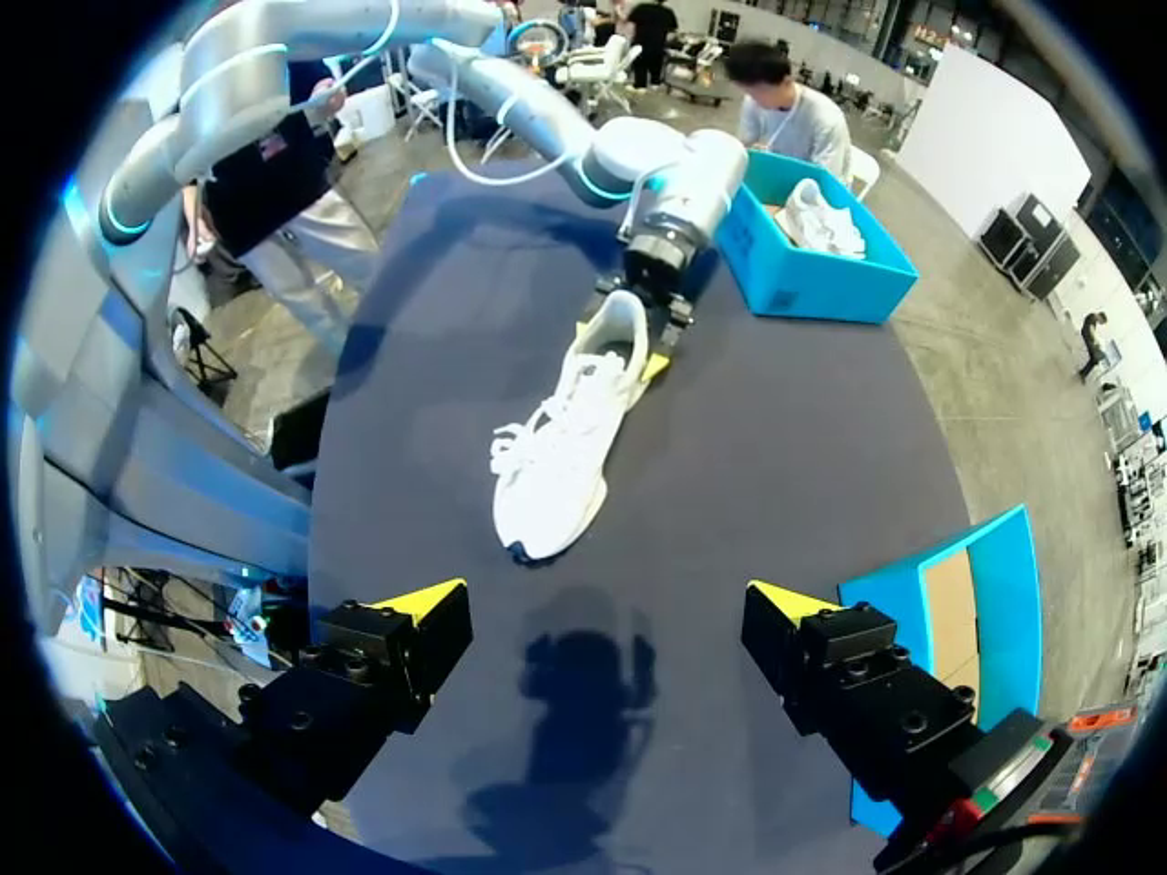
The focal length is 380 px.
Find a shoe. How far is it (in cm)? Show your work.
Position in the image: (549, 456)
Edges: (517, 559), (611, 294)
Size in pixels = √((611 - 517)² + (559 - 294)²) = 281 px
Real size ≈ 29.3 cm
Depth = focal length × real size / size in pixels = 380 × 29.3 / 281 = 39.6 cm
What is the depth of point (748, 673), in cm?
34.5
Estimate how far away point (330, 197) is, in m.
0.749
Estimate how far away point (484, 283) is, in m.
0.540
